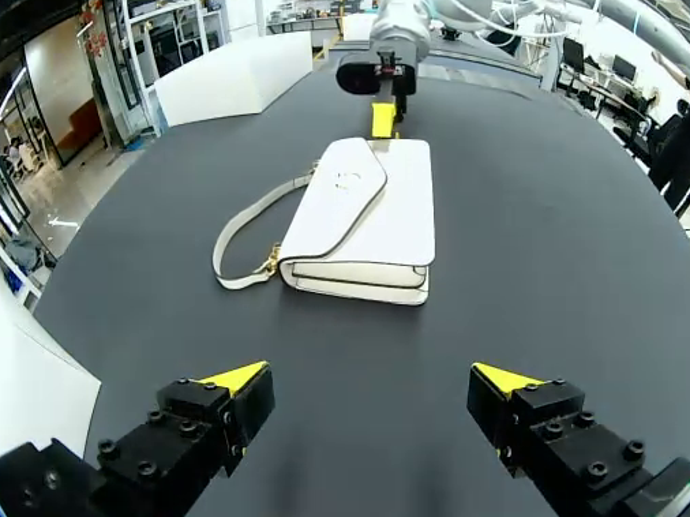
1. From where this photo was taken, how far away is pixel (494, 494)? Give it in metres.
About 0.15 m from the camera.
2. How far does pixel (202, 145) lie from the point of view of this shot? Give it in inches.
Around 21 in.
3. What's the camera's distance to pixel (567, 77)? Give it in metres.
1.50 m.
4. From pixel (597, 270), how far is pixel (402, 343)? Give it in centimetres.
29 cm or so.
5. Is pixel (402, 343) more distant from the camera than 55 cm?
No
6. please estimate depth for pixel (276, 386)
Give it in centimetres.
I'd estimate 23 cm.
